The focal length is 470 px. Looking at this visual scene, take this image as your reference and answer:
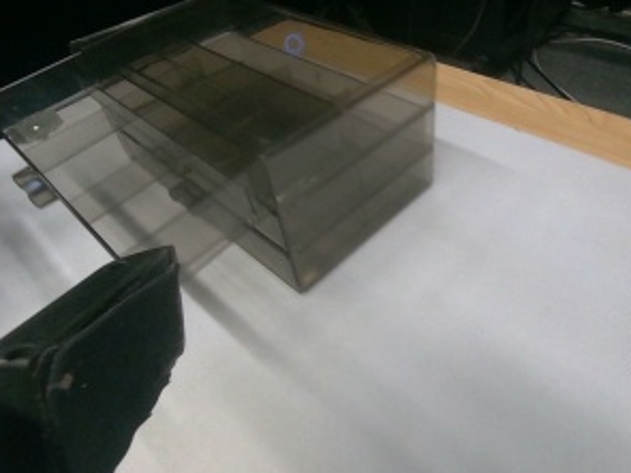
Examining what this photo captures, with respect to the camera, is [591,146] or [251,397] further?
[591,146]

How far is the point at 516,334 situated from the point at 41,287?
0.311 m

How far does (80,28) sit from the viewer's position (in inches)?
47.81

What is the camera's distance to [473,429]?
0.219 m

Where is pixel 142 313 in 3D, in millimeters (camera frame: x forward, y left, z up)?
(76, 27, -12)

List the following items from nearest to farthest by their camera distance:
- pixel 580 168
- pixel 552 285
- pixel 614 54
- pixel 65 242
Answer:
pixel 552 285, pixel 580 168, pixel 65 242, pixel 614 54

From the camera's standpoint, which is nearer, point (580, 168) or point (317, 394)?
point (317, 394)

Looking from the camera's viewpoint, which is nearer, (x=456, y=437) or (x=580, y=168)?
(x=456, y=437)

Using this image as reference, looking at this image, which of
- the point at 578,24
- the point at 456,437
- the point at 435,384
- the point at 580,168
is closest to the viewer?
the point at 456,437

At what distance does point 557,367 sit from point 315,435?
5.11 inches

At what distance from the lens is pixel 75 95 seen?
362mm

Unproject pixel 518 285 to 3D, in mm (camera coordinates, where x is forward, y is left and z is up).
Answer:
(269, -123, -30)

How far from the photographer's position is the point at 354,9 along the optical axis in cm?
148.6

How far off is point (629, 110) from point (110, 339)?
68.09 inches

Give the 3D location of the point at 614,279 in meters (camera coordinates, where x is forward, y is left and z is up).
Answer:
(0.261, -0.179, -0.026)

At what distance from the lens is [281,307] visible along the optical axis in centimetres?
28.9

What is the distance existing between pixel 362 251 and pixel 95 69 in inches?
9.33

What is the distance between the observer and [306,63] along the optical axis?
1.148 feet

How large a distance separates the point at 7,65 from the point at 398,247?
120.2 cm

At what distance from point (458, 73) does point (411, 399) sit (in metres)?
0.376

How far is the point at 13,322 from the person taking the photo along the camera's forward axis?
318 millimetres

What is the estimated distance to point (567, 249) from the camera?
0.922 ft

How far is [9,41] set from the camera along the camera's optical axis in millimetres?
1125
